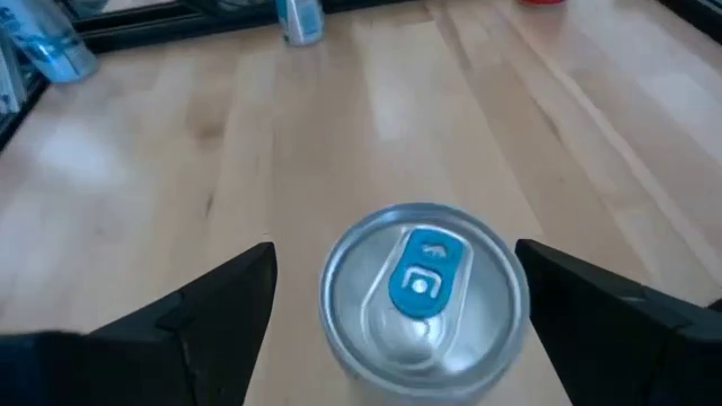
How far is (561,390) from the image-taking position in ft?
0.613

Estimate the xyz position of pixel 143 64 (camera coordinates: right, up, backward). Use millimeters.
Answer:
(-264, 170, -443)

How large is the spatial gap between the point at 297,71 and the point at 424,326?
0.365m

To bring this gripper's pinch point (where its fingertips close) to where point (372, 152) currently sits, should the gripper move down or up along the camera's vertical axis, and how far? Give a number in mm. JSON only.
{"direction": "up", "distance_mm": 61}

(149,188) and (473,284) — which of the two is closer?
(473,284)

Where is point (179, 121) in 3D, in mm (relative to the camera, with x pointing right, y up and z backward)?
(-179, 83, -363)

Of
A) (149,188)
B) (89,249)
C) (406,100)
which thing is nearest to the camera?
(89,249)

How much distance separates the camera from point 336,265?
0.093m

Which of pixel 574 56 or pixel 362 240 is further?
pixel 574 56

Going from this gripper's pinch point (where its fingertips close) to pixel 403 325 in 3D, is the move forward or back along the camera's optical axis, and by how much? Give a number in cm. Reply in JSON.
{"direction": "back", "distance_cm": 2.3}

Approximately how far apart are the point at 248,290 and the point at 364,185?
0.205 meters

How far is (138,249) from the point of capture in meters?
0.271

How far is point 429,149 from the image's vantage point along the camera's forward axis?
0.302 meters

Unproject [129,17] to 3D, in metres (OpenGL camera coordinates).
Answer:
(-0.310, 0.251, -0.486)

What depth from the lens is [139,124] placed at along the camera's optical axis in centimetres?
36.8

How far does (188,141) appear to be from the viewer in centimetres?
34.3

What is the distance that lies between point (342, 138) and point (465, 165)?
0.354 ft

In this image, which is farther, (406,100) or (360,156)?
(406,100)

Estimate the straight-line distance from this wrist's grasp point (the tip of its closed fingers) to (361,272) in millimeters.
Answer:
19

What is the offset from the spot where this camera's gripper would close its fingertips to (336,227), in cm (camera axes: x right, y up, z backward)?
(-2.7, 0.2, -15.5)

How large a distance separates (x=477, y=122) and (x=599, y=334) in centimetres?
26.9

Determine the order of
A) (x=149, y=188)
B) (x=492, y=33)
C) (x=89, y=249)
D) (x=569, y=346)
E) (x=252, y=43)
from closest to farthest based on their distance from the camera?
(x=569, y=346) → (x=89, y=249) → (x=149, y=188) → (x=492, y=33) → (x=252, y=43)

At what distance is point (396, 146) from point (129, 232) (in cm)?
22.3

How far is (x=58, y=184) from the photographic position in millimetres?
326

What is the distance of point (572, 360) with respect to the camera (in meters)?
0.080

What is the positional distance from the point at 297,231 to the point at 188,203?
0.099 meters

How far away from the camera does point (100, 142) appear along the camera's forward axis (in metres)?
0.357
